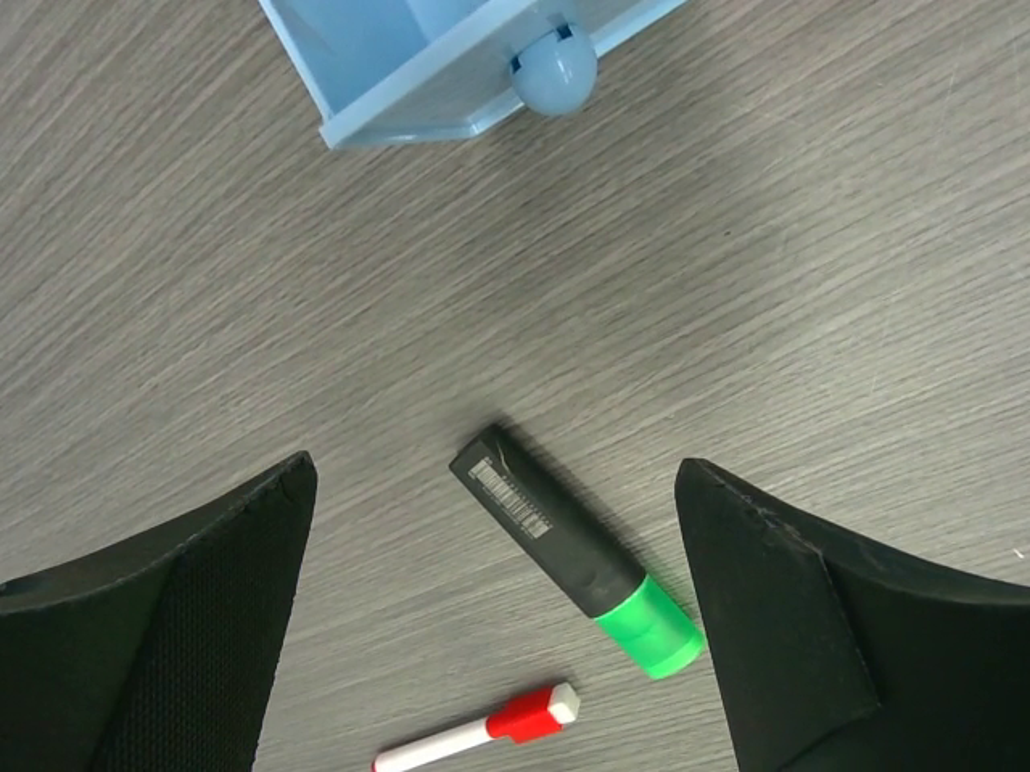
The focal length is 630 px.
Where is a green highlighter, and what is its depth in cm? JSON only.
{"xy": [572, 555], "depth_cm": 21.0}
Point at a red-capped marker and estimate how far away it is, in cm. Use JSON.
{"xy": [485, 732], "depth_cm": 25.7}
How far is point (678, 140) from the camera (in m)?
0.172
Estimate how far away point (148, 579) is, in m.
0.078
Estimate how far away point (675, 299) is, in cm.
18.8
